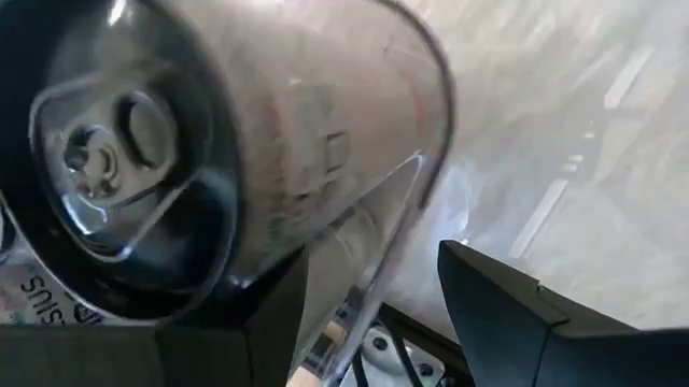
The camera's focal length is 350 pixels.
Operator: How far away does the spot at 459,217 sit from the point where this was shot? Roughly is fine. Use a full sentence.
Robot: The spot at 459,217 sits 20cm from the camera.
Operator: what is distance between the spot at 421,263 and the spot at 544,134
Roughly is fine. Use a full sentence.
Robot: Taking depth into account, the spot at 421,263 and the spot at 544,134 are 10cm apart.
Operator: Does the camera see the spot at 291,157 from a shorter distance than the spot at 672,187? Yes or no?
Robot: Yes.
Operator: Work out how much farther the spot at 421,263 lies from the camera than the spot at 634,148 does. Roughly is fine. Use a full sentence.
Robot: Subtracting the depth of the spot at 634,148 from that of the spot at 421,263 gives 6cm.
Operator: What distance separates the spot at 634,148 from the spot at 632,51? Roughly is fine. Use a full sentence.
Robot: As the crow flies, the spot at 634,148 to the spot at 632,51 is 4cm.
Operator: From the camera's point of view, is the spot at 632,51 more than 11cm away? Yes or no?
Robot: Yes.
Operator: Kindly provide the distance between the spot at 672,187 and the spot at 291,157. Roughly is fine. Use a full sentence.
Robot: Measured point to point, the spot at 672,187 and the spot at 291,157 are 18cm apart.
